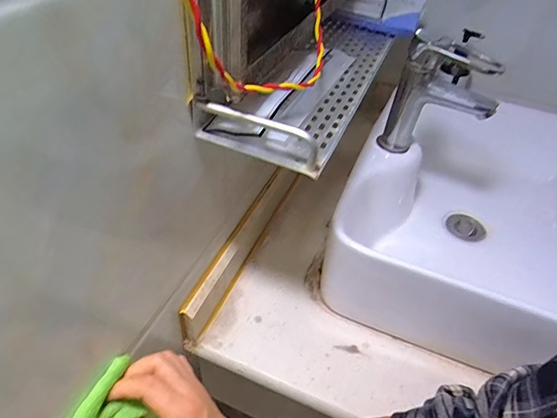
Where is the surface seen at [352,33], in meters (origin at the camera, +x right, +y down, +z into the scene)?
(0.112, -0.266, 0.613)

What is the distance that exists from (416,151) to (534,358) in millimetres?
319

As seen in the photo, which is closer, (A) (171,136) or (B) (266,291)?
(A) (171,136)

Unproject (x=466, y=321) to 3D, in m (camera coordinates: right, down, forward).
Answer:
(0.204, 0.121, 0.438)

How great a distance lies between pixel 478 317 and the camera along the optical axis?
16.87 inches

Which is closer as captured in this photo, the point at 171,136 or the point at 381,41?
the point at 171,136

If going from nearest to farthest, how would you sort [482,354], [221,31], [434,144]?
[221,31], [482,354], [434,144]

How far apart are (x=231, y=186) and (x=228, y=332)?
0.606 ft

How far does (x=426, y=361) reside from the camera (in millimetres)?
492

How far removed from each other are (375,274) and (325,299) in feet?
0.34

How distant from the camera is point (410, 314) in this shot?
0.47m

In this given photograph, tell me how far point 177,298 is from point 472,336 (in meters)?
0.33

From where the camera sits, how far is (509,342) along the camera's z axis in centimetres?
43.0

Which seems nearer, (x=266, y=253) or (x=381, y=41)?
(x=381, y=41)

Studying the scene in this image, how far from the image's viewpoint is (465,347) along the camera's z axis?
1.534 feet

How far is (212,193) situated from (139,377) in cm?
19.4

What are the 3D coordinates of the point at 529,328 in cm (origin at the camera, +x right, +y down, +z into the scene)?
(25.3, 12.0, 40.8)

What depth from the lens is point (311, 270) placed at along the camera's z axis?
1.905ft

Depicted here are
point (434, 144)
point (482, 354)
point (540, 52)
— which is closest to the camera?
point (482, 354)

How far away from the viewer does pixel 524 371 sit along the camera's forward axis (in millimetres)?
297

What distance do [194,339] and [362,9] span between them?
1.779ft

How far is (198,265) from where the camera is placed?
1.562 ft

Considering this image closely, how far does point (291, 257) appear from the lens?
680mm
